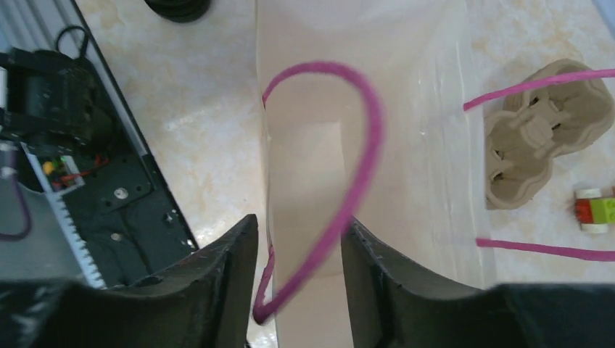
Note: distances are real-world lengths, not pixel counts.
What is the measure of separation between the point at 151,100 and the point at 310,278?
0.31 m

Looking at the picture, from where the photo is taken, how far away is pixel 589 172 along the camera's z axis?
0.47 meters

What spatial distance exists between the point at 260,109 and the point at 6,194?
0.33 meters

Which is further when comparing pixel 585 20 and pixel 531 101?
pixel 585 20

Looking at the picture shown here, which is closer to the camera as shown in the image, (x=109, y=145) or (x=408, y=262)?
(x=408, y=262)

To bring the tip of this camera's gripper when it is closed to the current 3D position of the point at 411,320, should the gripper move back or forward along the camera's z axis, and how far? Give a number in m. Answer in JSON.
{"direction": "back", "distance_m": 0.095}

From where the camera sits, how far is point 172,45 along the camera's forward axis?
423 millimetres

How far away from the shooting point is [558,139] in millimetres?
396

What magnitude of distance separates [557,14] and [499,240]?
36.8cm

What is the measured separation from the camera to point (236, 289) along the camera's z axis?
9.9cm

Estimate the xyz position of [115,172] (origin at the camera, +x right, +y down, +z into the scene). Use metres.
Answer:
(-0.241, -0.005, 0.390)

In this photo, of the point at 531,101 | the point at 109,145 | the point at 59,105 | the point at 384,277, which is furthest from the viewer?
the point at 531,101

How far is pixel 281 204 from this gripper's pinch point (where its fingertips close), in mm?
269

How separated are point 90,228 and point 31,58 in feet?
0.67

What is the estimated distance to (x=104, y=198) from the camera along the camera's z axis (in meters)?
0.39

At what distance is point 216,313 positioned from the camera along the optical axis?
3.04 inches

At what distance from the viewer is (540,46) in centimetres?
47.9

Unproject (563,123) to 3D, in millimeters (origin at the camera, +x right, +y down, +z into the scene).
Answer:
(344, -71, 417)

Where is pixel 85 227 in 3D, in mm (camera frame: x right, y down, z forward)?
(-273, 63, 381)

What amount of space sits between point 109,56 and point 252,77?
0.19 m

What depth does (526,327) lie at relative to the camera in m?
0.03

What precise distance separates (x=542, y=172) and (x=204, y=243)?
425 millimetres

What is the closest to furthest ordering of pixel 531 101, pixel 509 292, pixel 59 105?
1. pixel 509 292
2. pixel 59 105
3. pixel 531 101

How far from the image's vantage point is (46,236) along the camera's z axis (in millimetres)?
378

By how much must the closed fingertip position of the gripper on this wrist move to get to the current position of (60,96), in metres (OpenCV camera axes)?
(-0.214, -0.091, 0.124)

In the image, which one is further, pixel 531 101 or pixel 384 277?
pixel 531 101

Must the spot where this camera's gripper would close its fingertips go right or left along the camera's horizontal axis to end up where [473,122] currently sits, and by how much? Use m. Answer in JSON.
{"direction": "right", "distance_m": 0.094}
